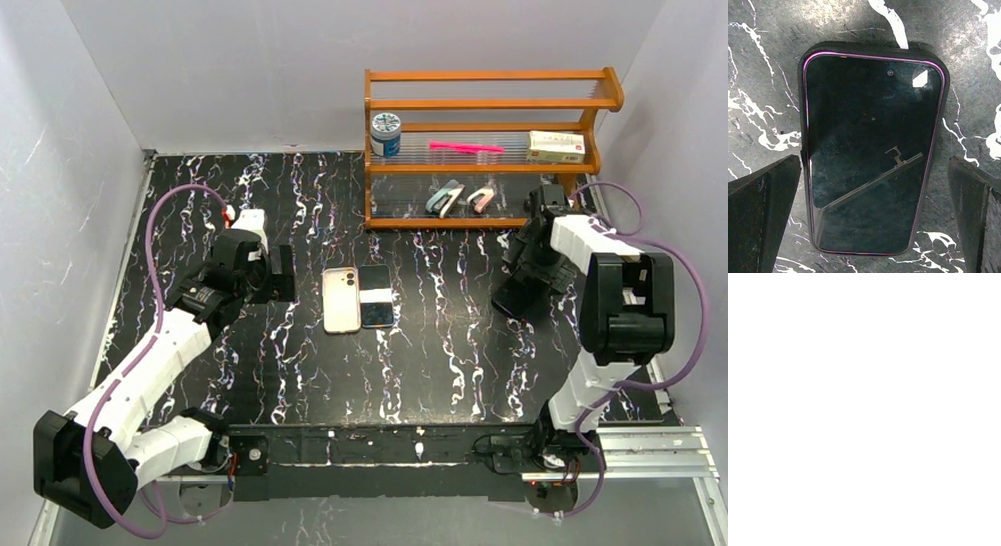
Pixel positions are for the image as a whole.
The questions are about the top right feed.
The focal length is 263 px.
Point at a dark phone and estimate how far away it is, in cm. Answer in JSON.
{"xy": [871, 152], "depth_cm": 15.1}
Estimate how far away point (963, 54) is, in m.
0.14
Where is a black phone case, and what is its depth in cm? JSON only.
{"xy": [871, 49], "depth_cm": 12.8}
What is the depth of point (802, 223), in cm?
19.2
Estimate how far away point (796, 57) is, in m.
0.13
